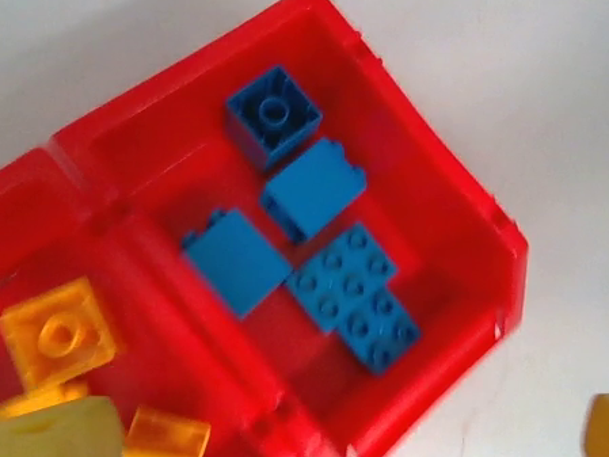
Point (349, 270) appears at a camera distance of 10 inches.
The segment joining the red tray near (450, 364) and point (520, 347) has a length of 3 inches.
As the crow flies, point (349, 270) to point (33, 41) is 8 inches.
